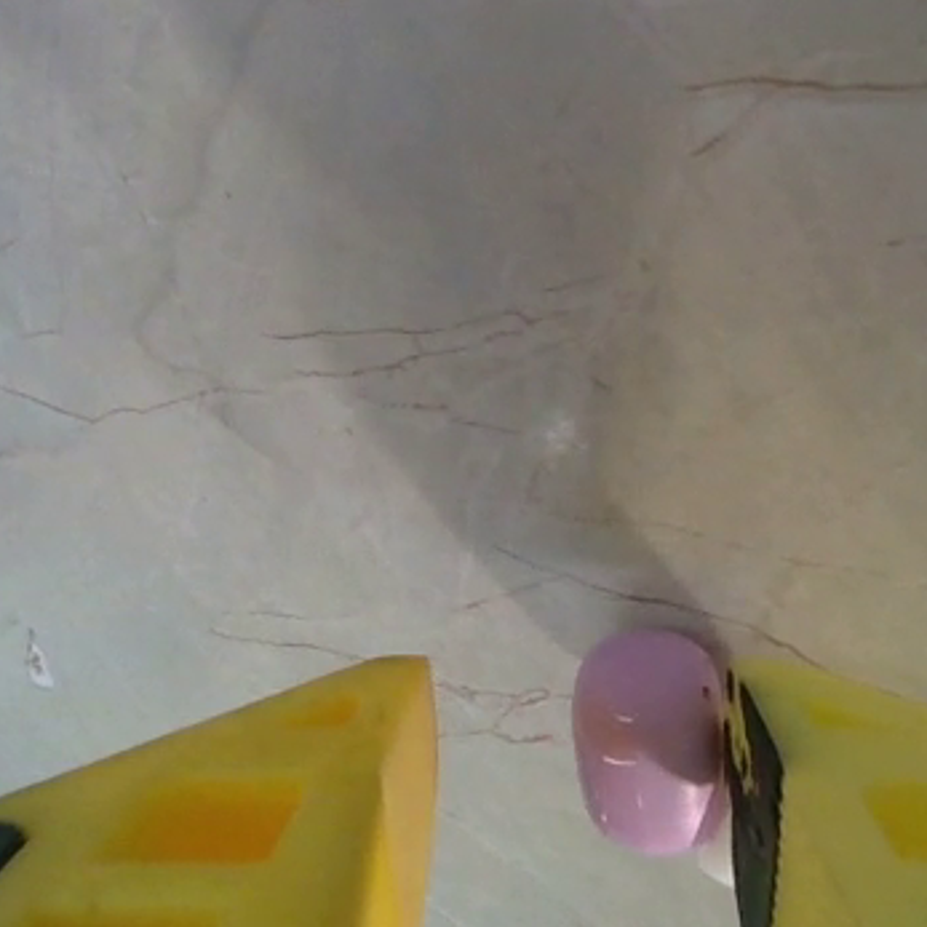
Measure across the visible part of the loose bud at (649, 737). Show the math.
True span ≈ 2.1 cm
Opposite edges: (646, 628), (653, 855)
Apparent span = √((653 − 646)² + (855 − 628)²) = 227 px
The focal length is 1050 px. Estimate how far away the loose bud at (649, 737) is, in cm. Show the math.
Depth = focal length × true span / apparent span = 1050 × 2.1 / 227 = 9.7 cm
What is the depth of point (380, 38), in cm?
9.1
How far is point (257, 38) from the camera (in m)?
0.097
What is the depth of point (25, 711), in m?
0.167
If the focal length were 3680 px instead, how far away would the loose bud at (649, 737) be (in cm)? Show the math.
Depth = focal length × true span / apparent span = 3680 × 2.1 / 227 = 34.0 cm
